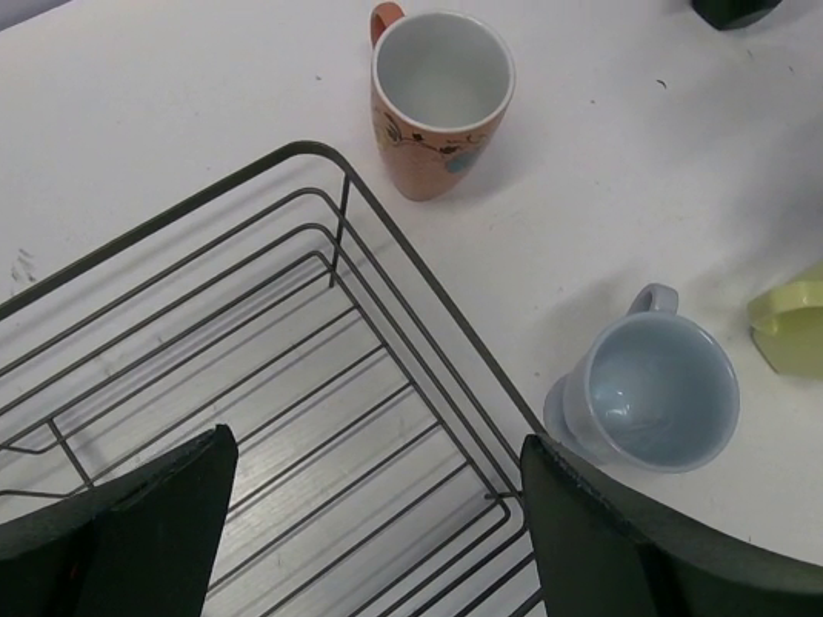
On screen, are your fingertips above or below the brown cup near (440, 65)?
Below.

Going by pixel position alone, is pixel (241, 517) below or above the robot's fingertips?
Below.

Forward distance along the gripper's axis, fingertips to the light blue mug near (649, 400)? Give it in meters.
About 0.151 m.

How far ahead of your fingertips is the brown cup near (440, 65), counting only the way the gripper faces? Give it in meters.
About 0.301 m.

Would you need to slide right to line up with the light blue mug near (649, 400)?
Yes.

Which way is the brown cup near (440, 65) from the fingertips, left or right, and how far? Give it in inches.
Right: 1.1 in.

